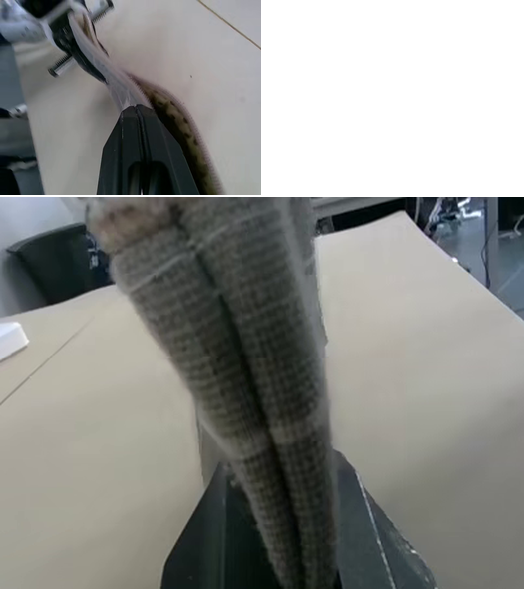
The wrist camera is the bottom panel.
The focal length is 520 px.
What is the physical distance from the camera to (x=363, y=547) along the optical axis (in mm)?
63

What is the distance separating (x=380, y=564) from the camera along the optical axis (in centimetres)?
6.1

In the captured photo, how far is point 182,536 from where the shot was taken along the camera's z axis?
2.60 inches

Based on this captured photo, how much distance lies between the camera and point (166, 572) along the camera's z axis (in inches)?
2.39

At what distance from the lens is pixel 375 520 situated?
68 mm

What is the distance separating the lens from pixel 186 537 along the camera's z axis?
0.214ft

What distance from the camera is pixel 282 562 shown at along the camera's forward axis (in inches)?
2.38
